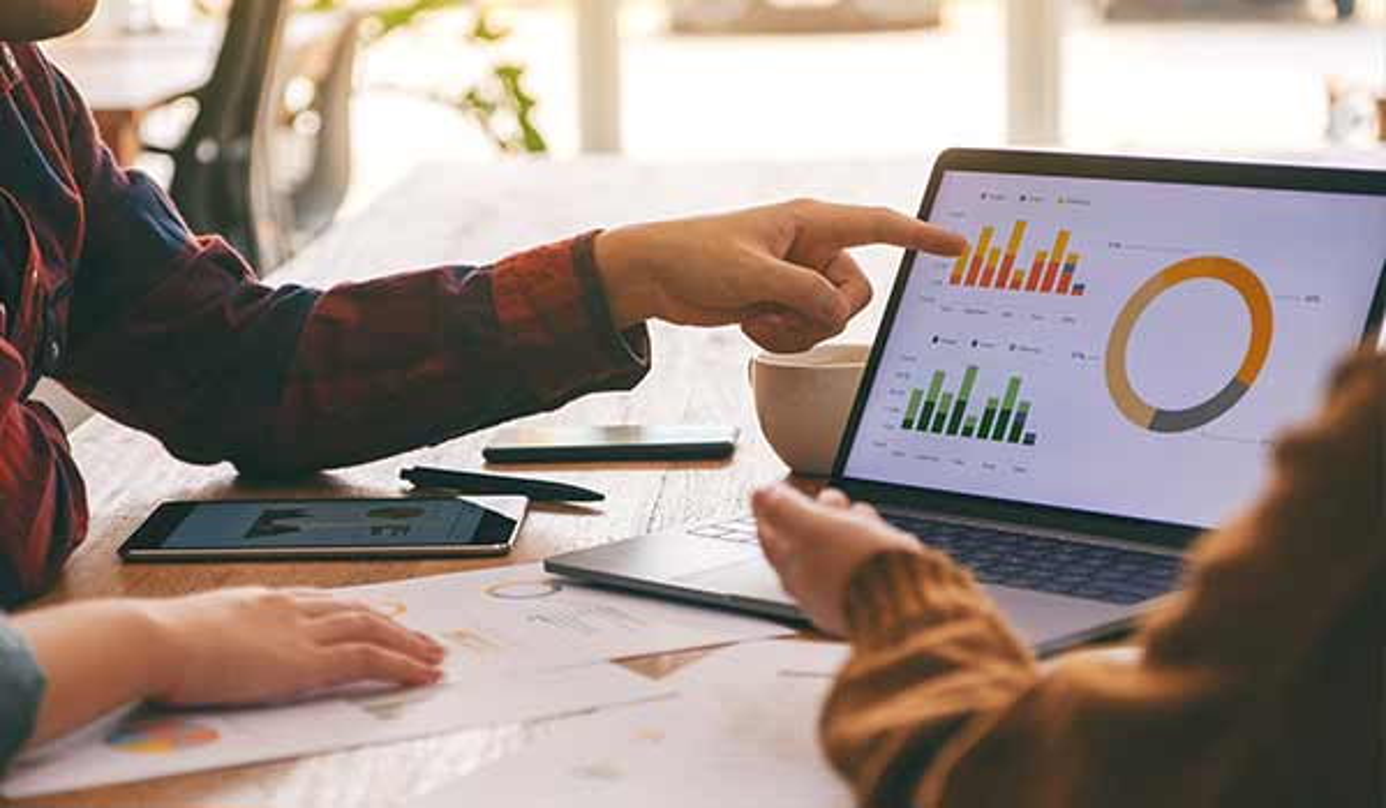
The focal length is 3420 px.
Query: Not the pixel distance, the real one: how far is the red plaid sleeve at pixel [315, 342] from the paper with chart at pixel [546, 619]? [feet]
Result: 1.4
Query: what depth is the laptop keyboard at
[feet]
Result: 5.4
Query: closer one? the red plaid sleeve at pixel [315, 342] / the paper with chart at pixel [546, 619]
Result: paper with chart
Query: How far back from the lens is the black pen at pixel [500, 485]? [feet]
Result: 6.2
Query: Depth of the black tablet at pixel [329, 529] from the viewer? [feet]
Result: 5.9
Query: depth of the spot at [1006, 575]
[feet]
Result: 5.4
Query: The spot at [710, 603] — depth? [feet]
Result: 5.3
